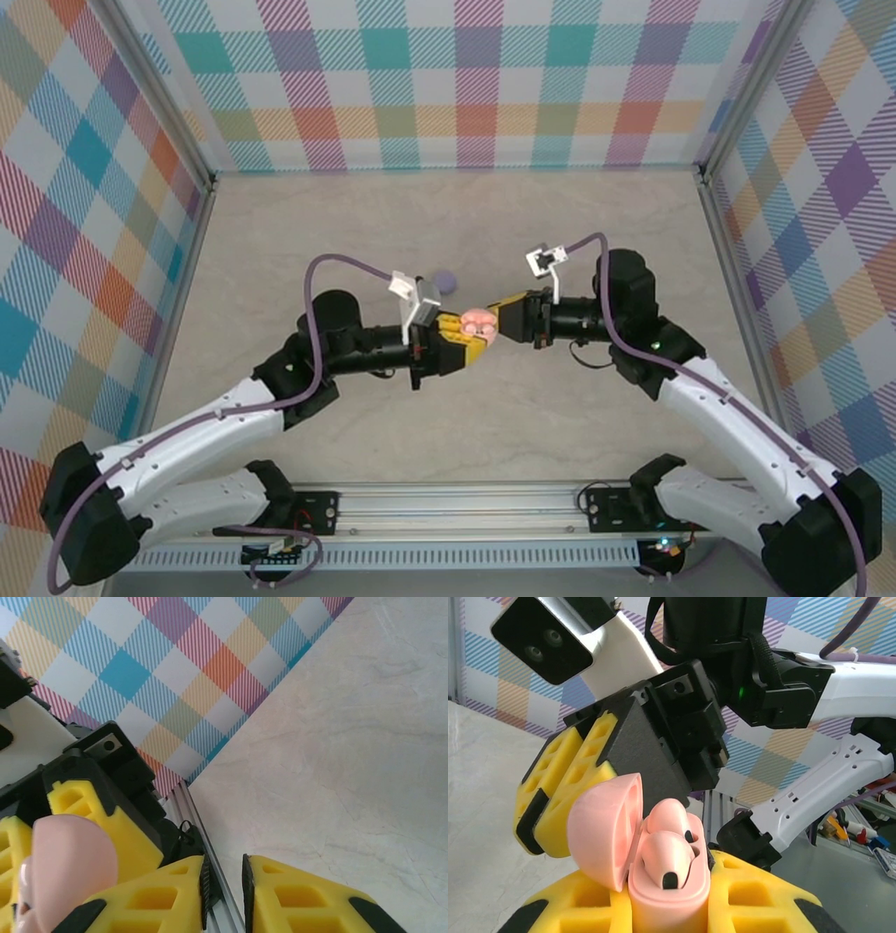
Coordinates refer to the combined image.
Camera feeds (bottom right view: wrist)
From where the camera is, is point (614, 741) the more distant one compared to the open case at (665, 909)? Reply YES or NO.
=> YES.
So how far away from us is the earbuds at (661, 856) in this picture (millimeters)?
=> I'd say 62 millimeters.
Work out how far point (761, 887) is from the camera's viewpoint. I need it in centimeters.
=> 6.5 centimeters from the camera.
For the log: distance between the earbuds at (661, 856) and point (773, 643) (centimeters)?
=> Approximately 63.3 centimeters.
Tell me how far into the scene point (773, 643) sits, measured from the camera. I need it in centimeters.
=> That's 58.2 centimeters.
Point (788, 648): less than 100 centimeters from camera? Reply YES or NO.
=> YES.
